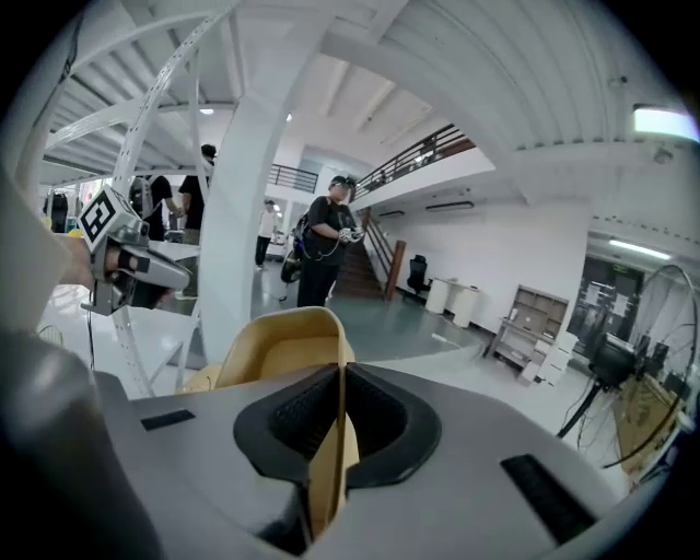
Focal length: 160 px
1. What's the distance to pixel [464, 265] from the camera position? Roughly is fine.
roughly 304cm
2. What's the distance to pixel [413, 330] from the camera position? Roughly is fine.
roughly 212cm
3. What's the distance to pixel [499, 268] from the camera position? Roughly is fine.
roughly 237cm
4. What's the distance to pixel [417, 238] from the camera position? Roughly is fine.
roughly 430cm
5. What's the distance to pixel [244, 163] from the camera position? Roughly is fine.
roughly 57cm
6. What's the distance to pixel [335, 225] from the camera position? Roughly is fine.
roughly 145cm
